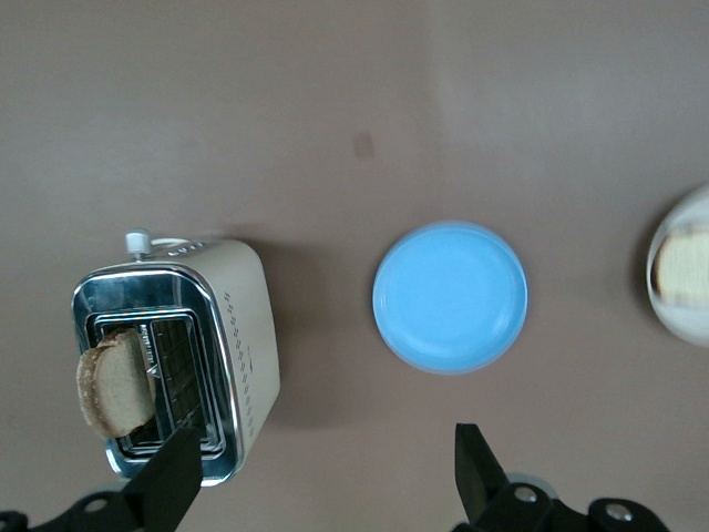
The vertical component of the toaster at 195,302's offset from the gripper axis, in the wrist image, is 1 centimetre up.
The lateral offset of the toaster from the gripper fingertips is 15 centimetres to the left.
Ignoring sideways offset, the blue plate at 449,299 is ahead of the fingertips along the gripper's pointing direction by 41 centimetres.
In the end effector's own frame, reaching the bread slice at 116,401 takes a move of 22 centimetres to the left, 9 centimetres down and 24 centimetres forward.
